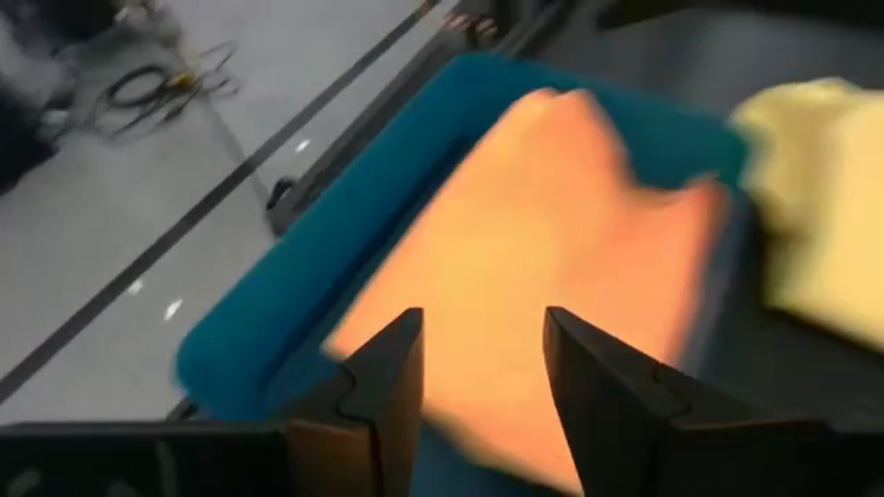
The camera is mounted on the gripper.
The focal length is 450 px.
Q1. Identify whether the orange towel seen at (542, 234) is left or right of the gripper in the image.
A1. right

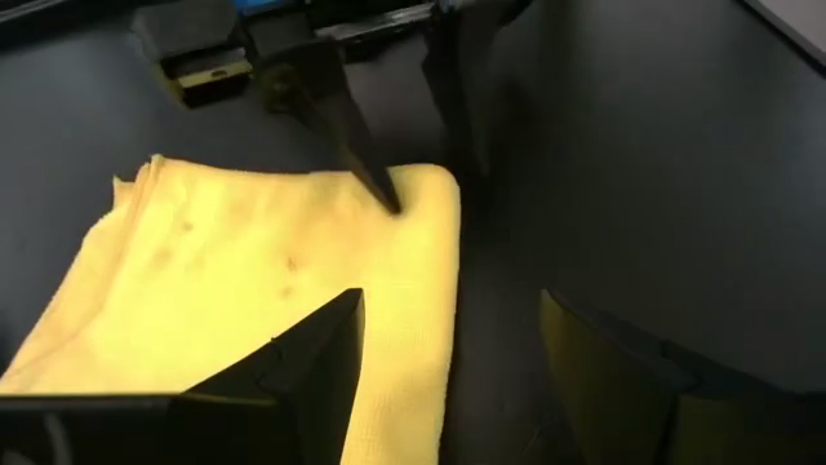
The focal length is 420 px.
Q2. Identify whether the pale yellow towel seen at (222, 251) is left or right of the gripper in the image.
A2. left

